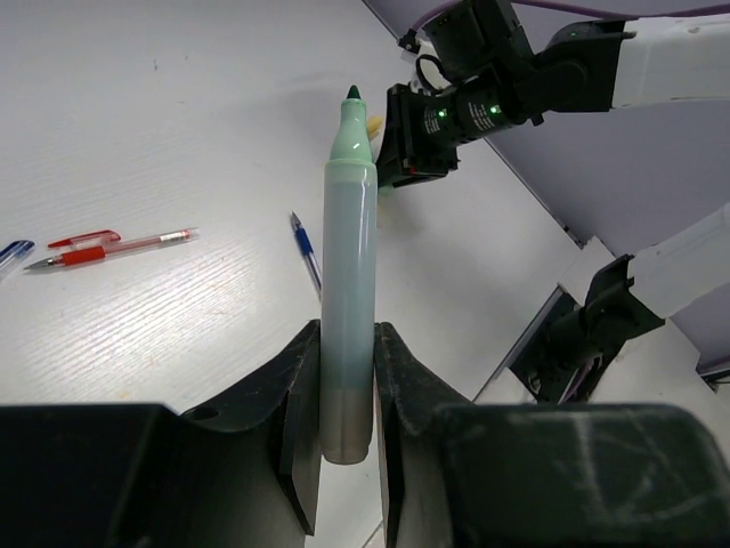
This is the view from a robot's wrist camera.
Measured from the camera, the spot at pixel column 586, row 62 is 34.8 cm away.
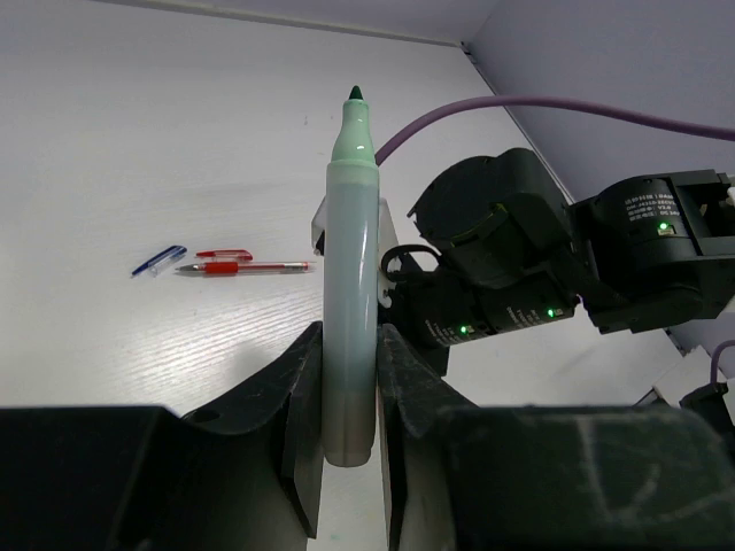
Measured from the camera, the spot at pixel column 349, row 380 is 11.3 cm away.
